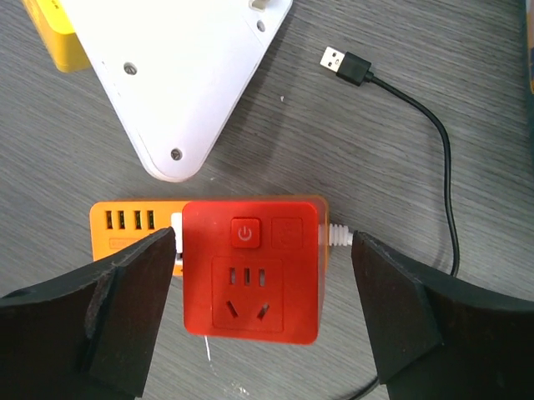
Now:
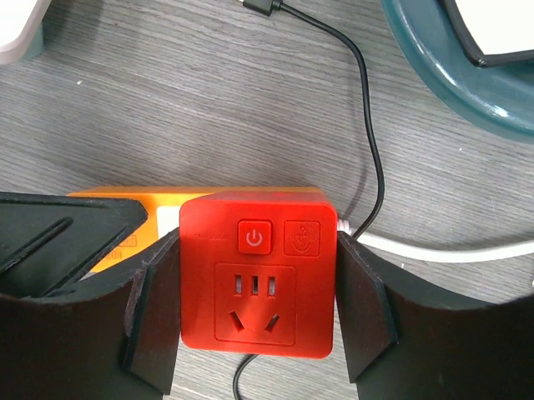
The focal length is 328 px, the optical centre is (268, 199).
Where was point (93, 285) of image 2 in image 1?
on the gripper
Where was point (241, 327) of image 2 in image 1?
moved
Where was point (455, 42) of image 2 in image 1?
out of view
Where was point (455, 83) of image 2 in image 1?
out of view
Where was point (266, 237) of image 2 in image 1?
moved
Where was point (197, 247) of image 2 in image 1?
moved
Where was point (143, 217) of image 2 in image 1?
moved
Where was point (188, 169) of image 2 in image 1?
hidden
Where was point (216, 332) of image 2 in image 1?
moved
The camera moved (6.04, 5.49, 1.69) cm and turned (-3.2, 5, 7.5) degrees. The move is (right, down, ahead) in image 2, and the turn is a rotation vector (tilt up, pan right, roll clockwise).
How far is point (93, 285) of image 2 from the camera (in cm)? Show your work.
In image 1: it moves with the camera, so can't triangulate
Estimated depth ≈ 8.2 cm
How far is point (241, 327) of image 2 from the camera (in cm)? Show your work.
In image 1: it moved, so can't triangulate
Estimated depth ≈ 12.1 cm
